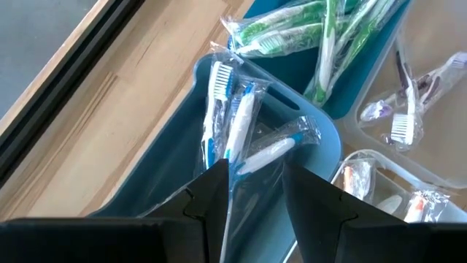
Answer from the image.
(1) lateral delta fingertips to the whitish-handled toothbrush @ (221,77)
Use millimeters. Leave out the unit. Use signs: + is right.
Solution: -21
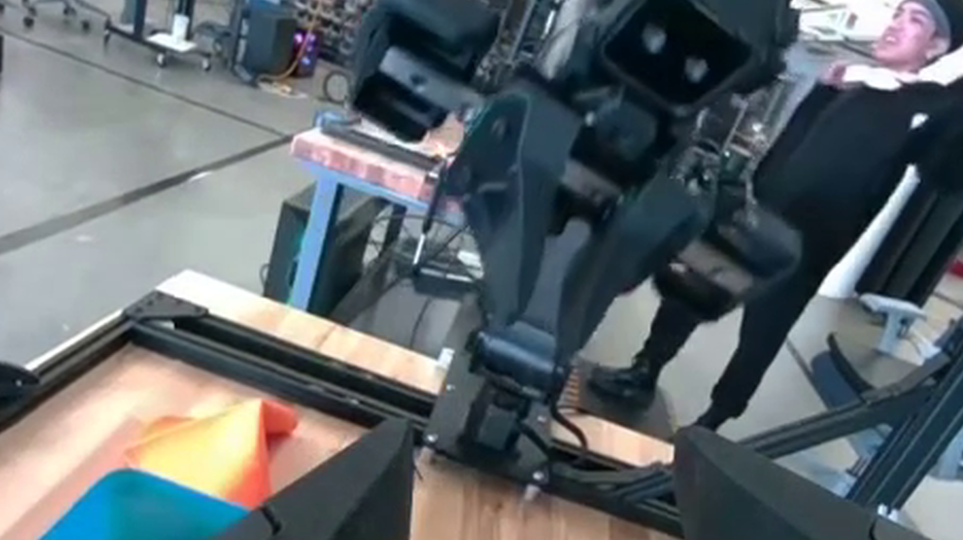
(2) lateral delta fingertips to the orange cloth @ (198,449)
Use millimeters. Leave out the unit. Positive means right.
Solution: -214
